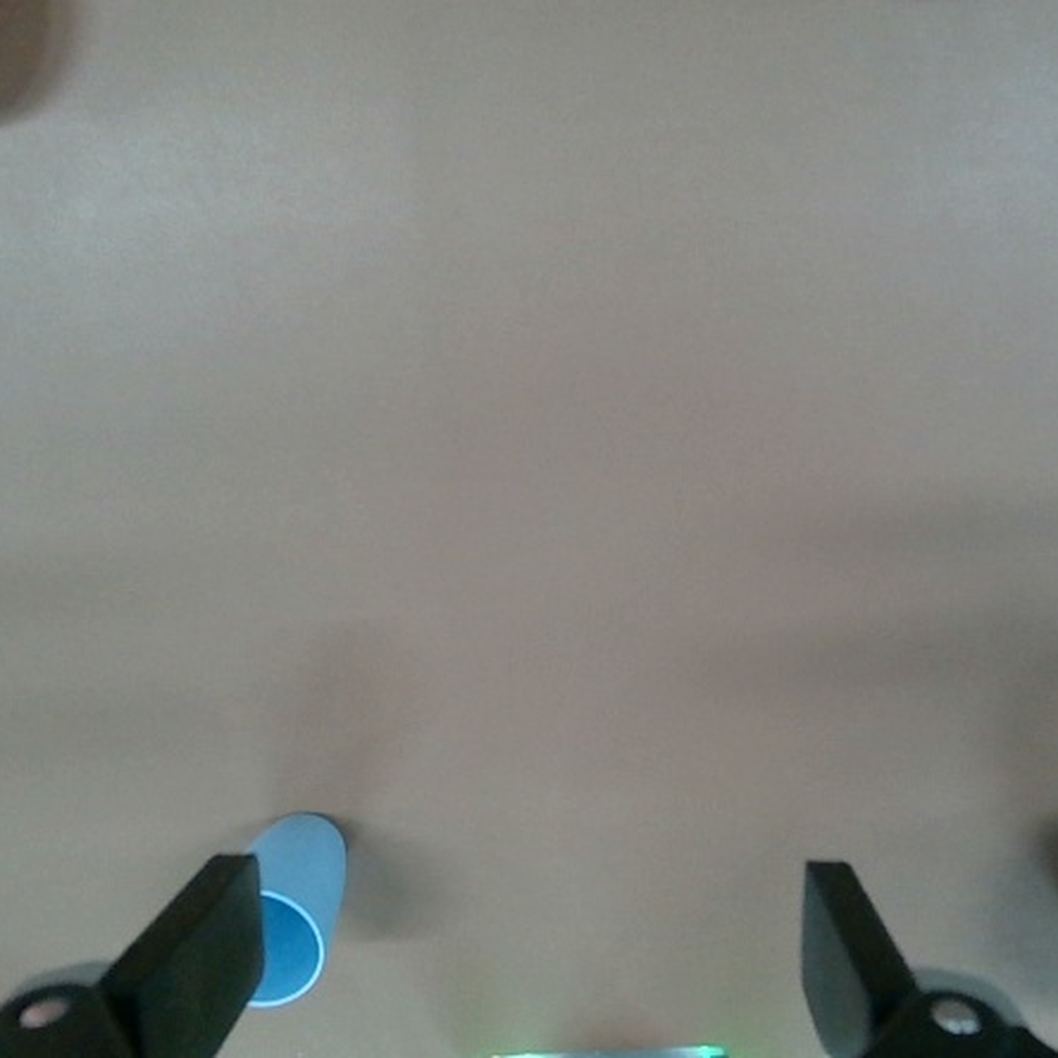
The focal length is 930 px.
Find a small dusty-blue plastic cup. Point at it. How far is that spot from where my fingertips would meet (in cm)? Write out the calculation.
Where the fingertips would meet: at (540, 882), depth ≈ 16.4 cm
Small dusty-blue plastic cup: at (301, 851), depth ≈ 57.1 cm
Forward = object depth - fingertip depth = 57.1 - 16.4 = 40.7 cm
Right of the fingertips ≈ -17.6 cm
Down from the fingertips ≈ 13.0 cm
Total distance = sqrt(forward^2 + right^2 + down^2) = sqrt(40.7^2 + (-17.6)^2 + 13.0^2) = 46.2 cm
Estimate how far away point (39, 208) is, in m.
0.519
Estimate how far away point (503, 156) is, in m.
0.520
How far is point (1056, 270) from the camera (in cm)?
54.4
